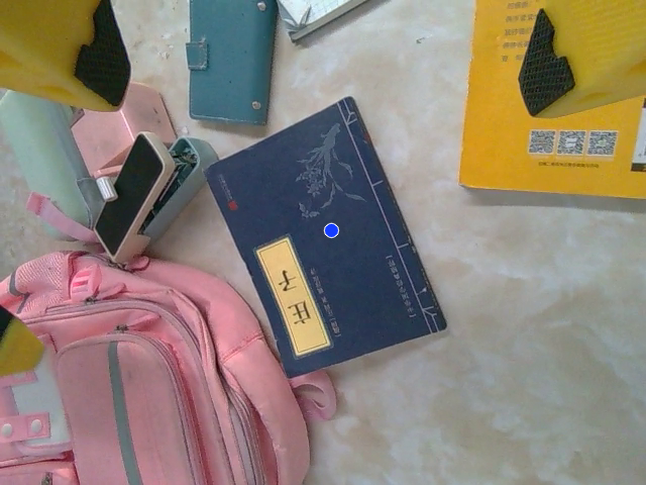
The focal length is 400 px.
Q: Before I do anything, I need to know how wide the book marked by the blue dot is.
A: about 13 cm
